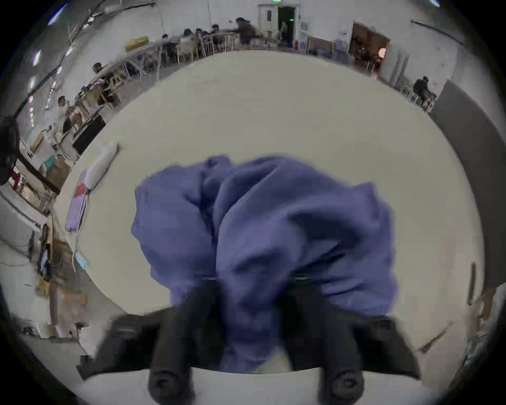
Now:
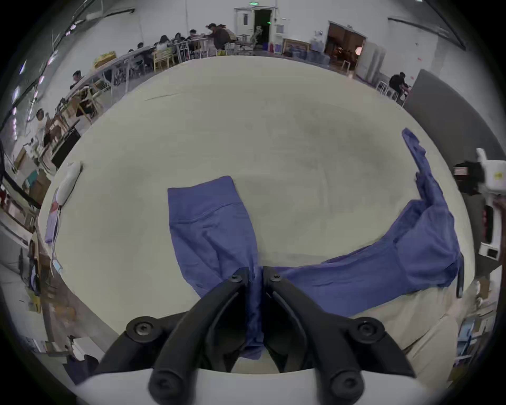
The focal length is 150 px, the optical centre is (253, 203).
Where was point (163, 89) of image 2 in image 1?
[209, 75]
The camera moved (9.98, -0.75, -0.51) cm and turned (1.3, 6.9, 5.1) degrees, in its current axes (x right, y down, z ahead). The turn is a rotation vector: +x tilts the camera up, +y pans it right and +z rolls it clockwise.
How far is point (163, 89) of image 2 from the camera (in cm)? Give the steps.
Match in image 1: (209, 75)
Lens distortion: too large to triangulate
Estimated depth: about 41.9 cm
